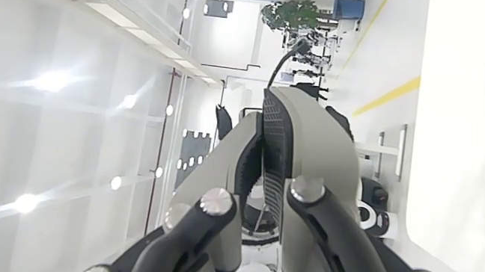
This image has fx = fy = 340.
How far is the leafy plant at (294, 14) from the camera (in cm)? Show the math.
Physical size ≈ 104.2 cm
Opposite edges: (261, 14), (320, 14)
Size in the image = 320 - 261 = 59 px
Depth = focal length × physical size / size in the image = 340 × 104.2 / 59 = 600.5 cm
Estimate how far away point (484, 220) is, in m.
0.424
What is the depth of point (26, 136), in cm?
527.2
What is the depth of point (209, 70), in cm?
843.6
